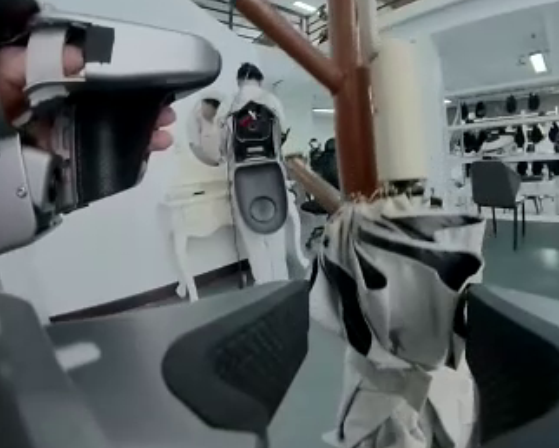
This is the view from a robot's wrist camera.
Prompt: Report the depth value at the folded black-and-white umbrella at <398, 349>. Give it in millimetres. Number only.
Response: 88

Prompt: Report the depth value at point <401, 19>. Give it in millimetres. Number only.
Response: 2381

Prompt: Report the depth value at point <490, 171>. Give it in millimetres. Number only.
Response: 1451

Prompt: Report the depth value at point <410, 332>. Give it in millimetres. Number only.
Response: 84

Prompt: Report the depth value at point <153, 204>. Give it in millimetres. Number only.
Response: 2006

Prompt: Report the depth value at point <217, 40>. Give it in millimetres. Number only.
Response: 2191

